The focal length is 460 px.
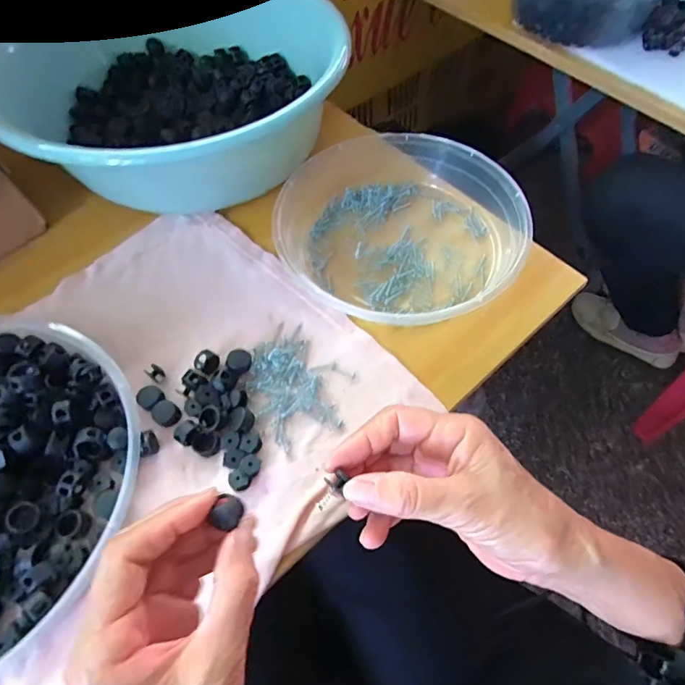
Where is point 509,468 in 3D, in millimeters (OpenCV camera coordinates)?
(86, 65, 224)

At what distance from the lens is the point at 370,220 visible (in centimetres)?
41.9

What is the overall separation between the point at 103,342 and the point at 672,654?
1.353ft

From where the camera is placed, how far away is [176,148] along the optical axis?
0.404 meters

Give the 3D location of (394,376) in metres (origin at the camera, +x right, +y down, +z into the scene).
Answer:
(0.040, 0.026, 0.335)

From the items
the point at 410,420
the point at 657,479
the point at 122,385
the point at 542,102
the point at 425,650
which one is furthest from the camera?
the point at 542,102

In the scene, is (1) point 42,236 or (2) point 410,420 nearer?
(2) point 410,420

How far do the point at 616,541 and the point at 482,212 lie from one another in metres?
0.294

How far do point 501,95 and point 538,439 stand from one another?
0.752 meters

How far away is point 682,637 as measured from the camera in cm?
21.5

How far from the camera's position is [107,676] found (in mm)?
180

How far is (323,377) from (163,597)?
0.166m

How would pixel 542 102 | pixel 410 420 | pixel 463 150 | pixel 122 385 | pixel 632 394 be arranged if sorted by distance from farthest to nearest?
pixel 542 102 > pixel 632 394 > pixel 463 150 > pixel 122 385 > pixel 410 420

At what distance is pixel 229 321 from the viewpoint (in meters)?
0.376

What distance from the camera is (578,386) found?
87.8cm

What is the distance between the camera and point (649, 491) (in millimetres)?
772

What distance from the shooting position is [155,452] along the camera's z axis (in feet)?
1.047

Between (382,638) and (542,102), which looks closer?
(382,638)

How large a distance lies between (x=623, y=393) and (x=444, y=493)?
83.5cm

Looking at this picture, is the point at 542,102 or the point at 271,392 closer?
the point at 271,392

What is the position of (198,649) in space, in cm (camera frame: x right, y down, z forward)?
(-5.9, 12.8, 19.1)

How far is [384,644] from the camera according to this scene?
0.364 m

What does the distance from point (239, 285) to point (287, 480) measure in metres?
0.171
